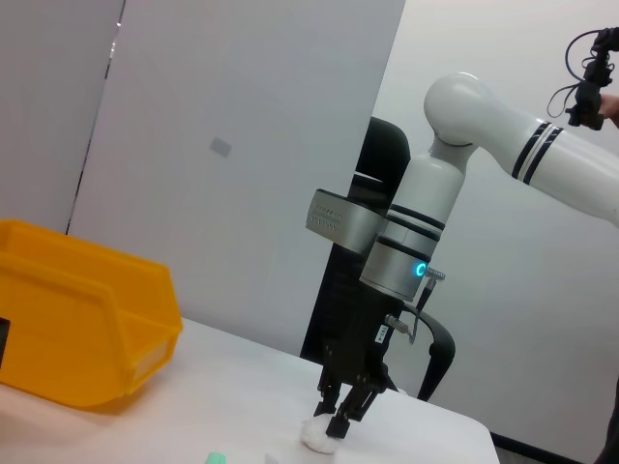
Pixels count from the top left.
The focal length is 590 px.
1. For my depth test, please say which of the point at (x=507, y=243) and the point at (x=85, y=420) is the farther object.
The point at (x=507, y=243)
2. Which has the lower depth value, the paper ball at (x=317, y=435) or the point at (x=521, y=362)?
The paper ball at (x=317, y=435)
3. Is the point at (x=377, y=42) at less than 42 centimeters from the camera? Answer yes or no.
No
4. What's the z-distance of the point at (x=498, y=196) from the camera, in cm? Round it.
Around 258 centimeters
